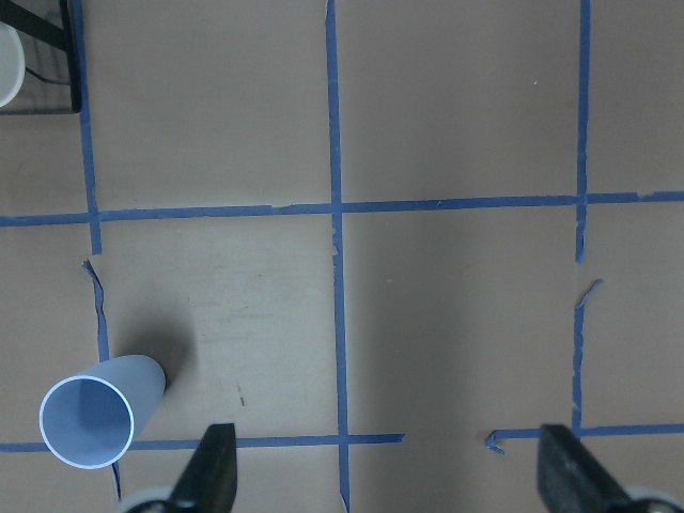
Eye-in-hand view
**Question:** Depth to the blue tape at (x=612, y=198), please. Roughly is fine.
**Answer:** Depth: 49 cm.

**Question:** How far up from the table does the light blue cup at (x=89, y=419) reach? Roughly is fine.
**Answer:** It stands 11 cm high.

